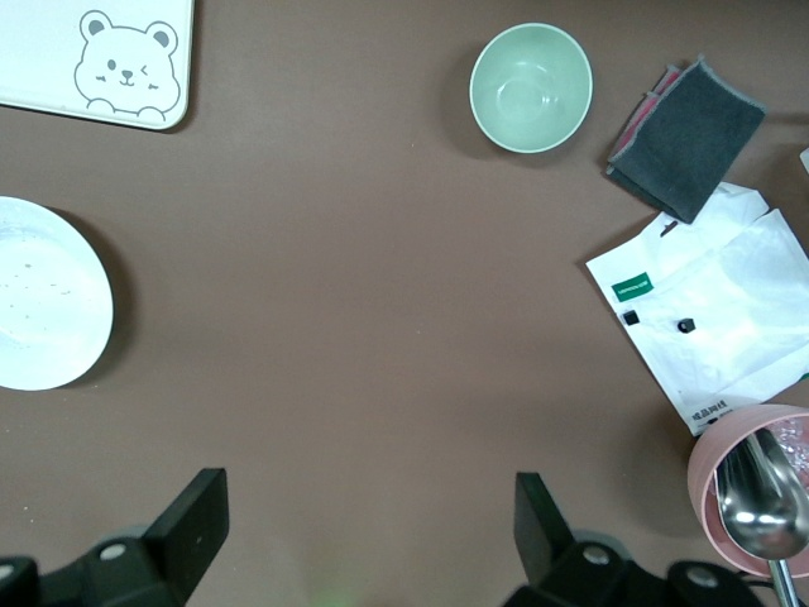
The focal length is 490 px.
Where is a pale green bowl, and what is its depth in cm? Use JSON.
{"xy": [532, 76], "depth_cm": 51.6}
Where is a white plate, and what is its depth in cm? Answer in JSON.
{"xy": [54, 285], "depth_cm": 57.9}
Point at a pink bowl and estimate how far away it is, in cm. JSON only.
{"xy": [731, 429], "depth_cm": 54.2}
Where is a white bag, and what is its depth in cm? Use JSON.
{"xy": [709, 294], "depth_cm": 56.8}
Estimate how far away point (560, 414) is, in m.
0.607
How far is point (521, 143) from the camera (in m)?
0.522
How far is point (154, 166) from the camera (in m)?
0.554
